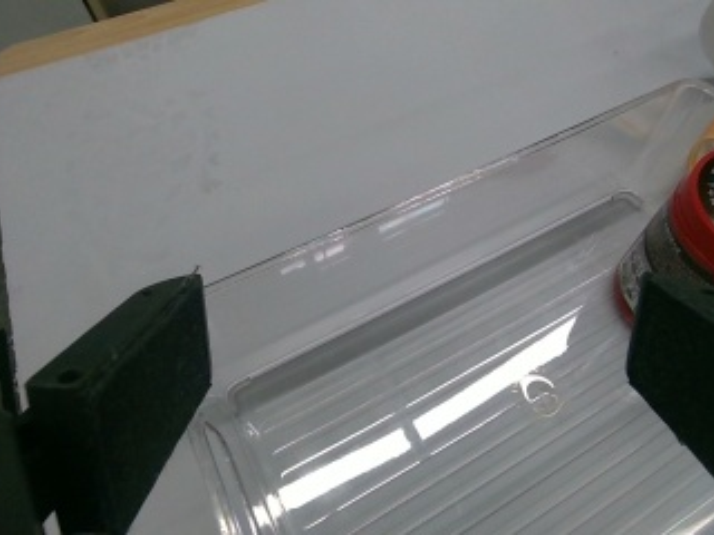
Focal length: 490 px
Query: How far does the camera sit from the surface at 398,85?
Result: I'd say 343 mm.
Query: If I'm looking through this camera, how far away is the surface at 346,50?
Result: The surface at 346,50 sits about 368 mm away.
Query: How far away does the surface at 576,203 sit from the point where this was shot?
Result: The surface at 576,203 sits about 277 mm away.
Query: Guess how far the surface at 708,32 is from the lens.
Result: It's about 303 mm away.
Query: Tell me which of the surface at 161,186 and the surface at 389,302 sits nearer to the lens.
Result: The surface at 389,302, it seems.
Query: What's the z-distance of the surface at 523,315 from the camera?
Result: 239 mm from the camera.
